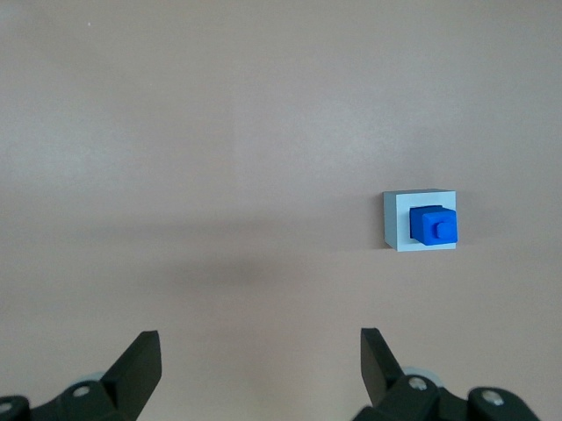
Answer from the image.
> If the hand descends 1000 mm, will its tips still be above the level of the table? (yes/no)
No.
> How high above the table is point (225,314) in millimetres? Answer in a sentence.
It's 0 mm up.
